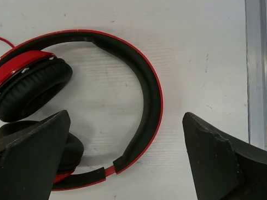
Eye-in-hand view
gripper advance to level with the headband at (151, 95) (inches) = 3
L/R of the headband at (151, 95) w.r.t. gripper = right
